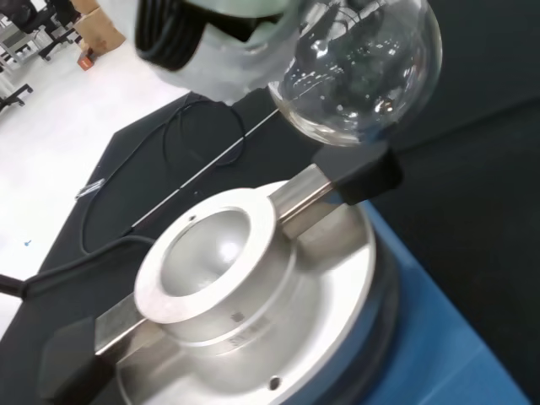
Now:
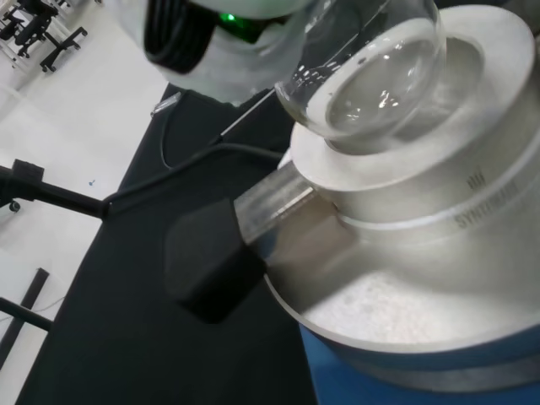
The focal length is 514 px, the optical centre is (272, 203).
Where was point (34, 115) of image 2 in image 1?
out of view
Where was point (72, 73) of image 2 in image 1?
[14, 130]
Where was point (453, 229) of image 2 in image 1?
[230, 347]
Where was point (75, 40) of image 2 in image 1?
[20, 96]
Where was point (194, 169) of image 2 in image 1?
[107, 256]
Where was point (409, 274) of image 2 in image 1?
[203, 377]
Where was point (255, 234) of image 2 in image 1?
[104, 347]
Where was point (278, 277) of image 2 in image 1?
[127, 375]
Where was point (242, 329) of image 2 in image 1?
out of view
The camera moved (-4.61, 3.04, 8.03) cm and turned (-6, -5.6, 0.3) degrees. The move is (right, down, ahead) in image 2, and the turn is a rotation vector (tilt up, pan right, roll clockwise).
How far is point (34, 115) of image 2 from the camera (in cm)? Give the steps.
In image 1: out of view, so can't triangulate
Depth ≈ 474.6 cm
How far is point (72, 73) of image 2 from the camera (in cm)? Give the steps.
In image 1: (14, 130)
Lens distortion: small
With the camera's turn undone = (14, 130) rotated by (6, 5.6, -0.3) degrees = (69, 80)
Shift in y = 80 - 73 = 7 px, too small to triangulate
Depth ≈ 481.3 cm
